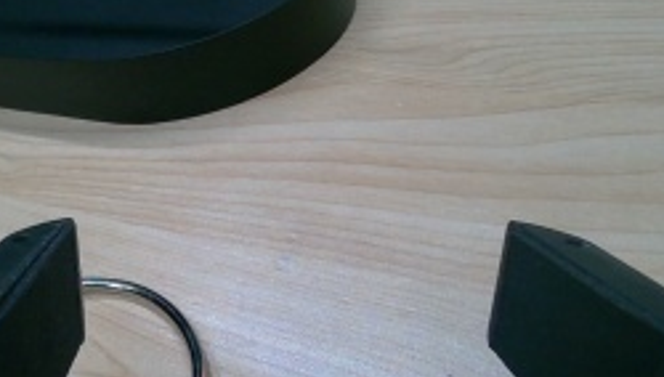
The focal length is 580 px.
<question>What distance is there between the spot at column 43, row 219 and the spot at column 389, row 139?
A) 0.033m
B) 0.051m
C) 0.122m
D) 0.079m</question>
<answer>C</answer>
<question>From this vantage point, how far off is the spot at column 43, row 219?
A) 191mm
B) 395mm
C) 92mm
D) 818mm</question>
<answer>A</answer>
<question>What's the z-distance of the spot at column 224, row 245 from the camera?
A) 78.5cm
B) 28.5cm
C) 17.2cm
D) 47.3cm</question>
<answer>C</answer>
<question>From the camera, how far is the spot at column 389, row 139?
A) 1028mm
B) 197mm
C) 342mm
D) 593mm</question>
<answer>B</answer>
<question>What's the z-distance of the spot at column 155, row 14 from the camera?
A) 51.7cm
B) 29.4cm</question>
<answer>B</answer>
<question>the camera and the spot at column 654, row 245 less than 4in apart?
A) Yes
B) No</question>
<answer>B</answer>
